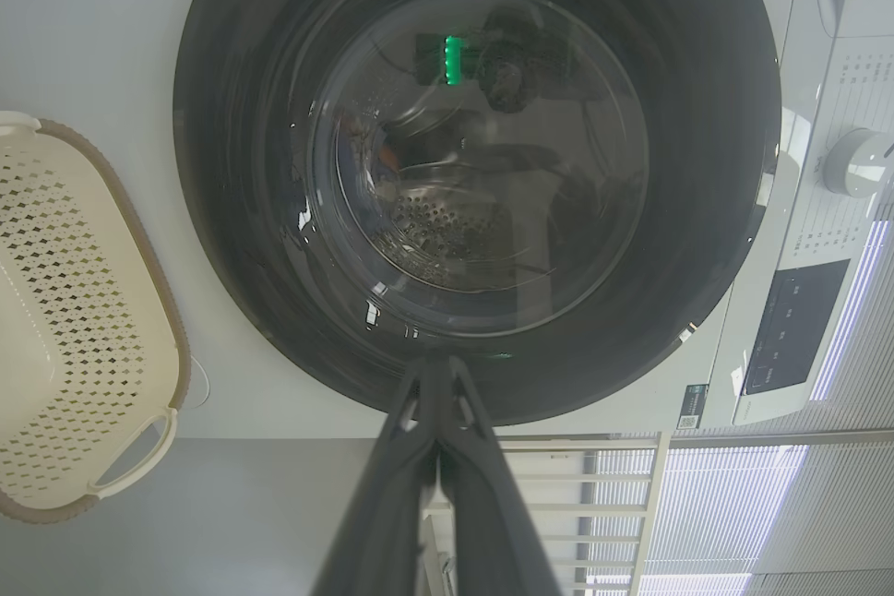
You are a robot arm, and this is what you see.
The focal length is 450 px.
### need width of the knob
0.054 metres

